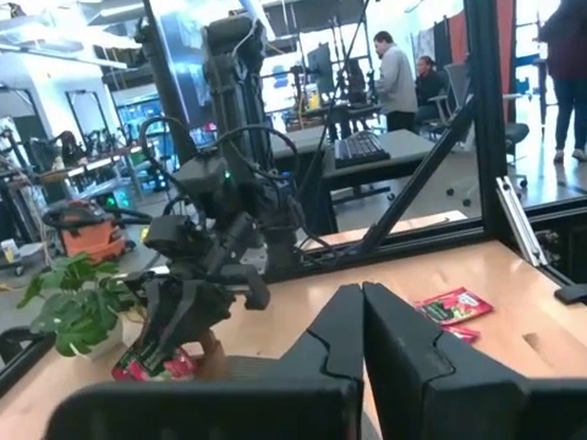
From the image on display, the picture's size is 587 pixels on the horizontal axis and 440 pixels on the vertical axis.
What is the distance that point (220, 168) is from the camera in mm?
467

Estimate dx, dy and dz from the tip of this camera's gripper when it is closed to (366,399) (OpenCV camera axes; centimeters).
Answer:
(5.3, 15.3, 26.7)

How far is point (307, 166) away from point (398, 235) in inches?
19.44

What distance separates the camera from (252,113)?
58.1cm

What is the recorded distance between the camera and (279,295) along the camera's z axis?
62.0 centimetres

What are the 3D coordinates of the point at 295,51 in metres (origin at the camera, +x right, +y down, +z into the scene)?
(0.023, -1.514, 3.578)

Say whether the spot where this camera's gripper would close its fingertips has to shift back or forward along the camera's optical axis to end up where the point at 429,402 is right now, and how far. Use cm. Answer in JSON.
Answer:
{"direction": "back", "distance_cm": 5.3}

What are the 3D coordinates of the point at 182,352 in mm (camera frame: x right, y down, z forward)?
(-117, 142, 430)

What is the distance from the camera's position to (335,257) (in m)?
0.66

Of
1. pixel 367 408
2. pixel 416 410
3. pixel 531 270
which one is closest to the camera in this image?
pixel 416 410

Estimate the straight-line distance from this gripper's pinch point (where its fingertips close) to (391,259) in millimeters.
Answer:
564

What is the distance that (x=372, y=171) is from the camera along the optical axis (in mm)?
1090

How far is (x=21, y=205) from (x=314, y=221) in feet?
13.60

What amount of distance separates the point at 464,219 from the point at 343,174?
1.473ft

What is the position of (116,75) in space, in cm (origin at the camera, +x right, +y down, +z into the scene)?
(-198.4, -163.5, 460.0)

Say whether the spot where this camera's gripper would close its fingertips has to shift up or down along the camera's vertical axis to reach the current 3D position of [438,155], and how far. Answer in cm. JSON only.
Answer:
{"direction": "up", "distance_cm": 11.9}

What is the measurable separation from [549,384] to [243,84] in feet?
1.90

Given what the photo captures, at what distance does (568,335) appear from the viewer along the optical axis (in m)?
0.39

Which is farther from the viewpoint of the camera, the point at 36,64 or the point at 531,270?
the point at 36,64

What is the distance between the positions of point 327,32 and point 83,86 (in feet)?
9.31

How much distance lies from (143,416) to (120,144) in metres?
5.11

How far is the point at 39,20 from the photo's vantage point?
4413 millimetres

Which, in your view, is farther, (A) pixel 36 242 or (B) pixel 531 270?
(A) pixel 36 242

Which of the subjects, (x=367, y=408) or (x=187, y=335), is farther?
(x=187, y=335)

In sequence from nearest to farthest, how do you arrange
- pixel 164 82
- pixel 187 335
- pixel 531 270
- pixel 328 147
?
pixel 187 335 < pixel 531 270 < pixel 164 82 < pixel 328 147

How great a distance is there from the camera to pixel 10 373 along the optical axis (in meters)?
0.55

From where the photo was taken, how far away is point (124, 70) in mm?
4604
